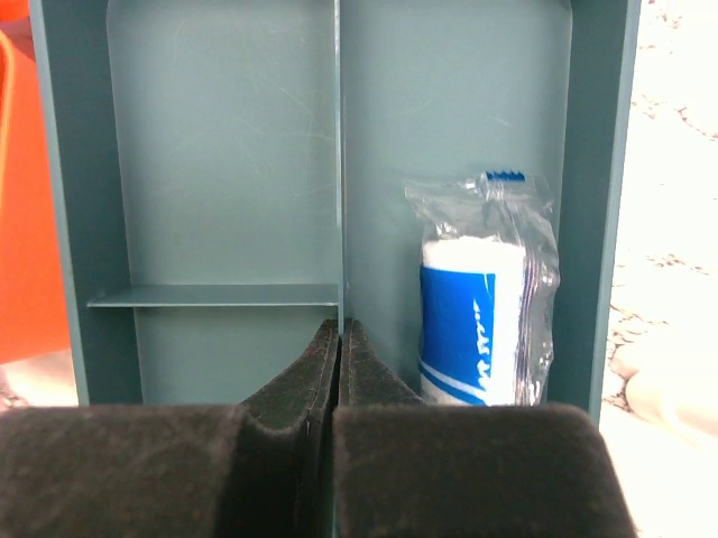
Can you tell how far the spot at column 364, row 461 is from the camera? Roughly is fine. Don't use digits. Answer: Thirty-one millimetres.
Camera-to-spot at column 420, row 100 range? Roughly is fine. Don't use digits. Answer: One hundred thirty-two millimetres.
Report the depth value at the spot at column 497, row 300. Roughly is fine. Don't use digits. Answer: One hundred eighteen millimetres.
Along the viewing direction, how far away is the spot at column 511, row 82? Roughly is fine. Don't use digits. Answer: One hundred thirty-one millimetres.
